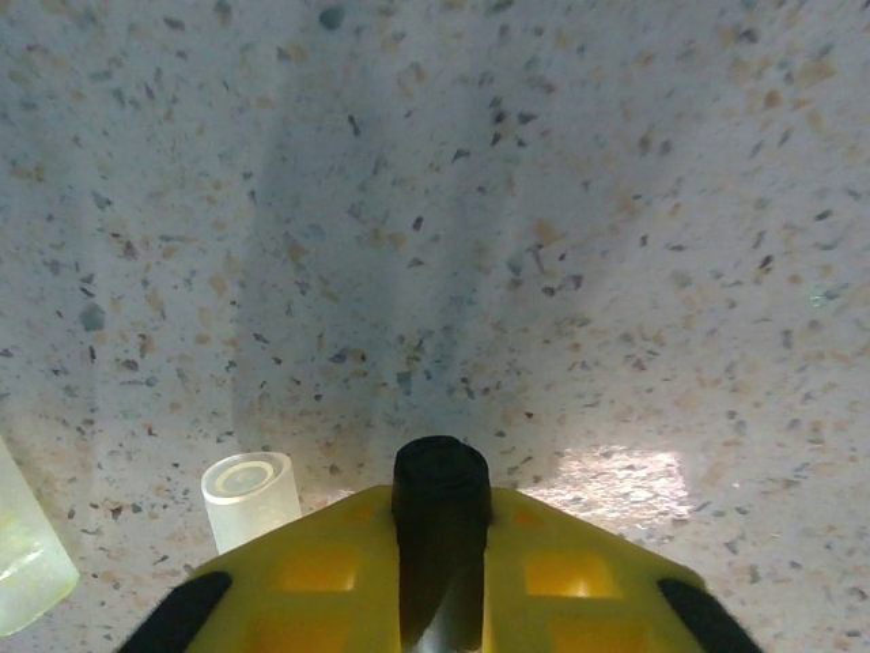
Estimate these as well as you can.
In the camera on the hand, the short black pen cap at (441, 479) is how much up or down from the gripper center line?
up by 1.7 cm
